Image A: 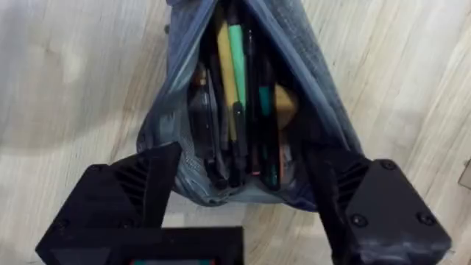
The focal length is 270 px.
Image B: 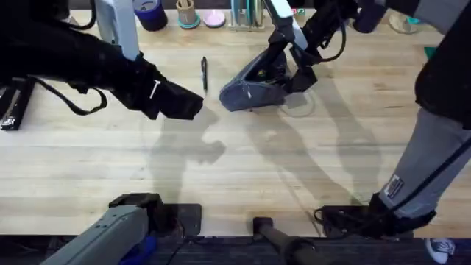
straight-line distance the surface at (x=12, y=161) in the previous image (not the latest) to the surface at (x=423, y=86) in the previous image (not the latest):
38.9 cm
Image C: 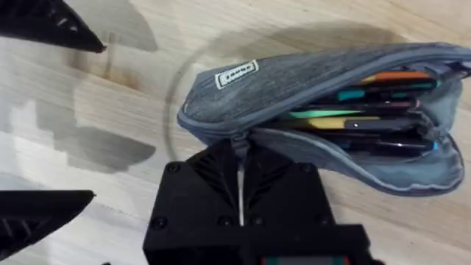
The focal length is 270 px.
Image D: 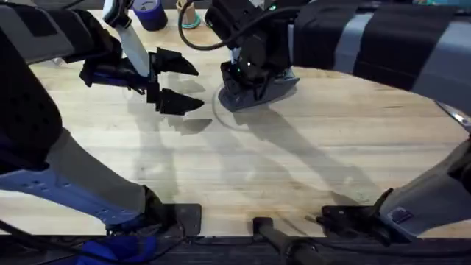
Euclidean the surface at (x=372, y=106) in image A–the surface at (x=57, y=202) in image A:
31.1 cm
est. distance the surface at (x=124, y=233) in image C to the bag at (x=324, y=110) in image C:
25.7 cm
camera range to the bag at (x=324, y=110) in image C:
23.0 cm
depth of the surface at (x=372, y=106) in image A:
25.4 cm
